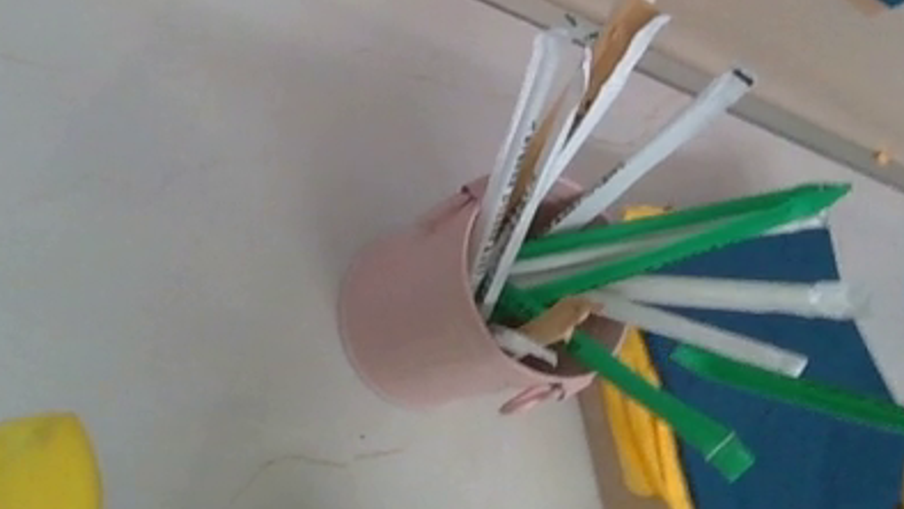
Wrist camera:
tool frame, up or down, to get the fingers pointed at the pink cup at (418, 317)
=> down
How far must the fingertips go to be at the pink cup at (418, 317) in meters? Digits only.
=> 0.311
